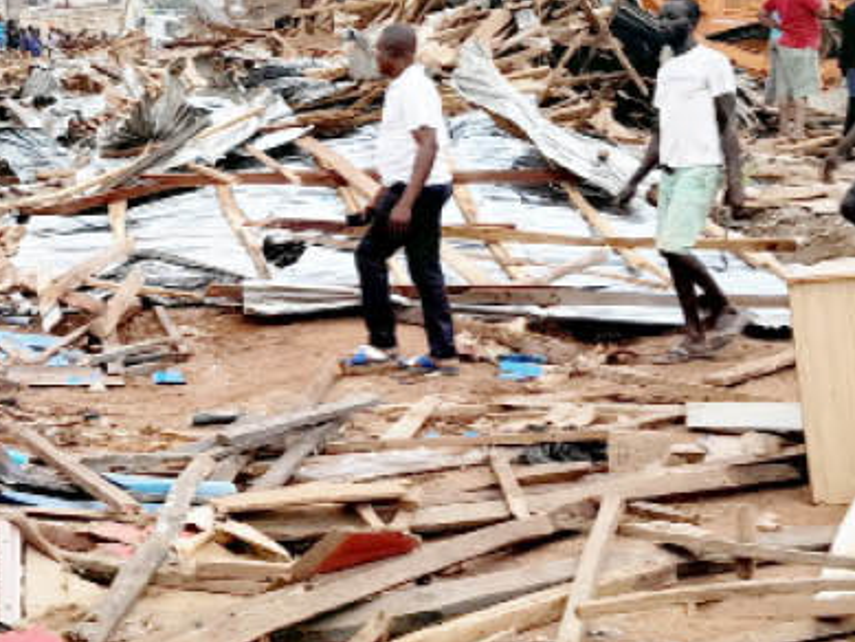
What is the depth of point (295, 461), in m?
5.566
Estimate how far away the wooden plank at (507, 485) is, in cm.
506.1
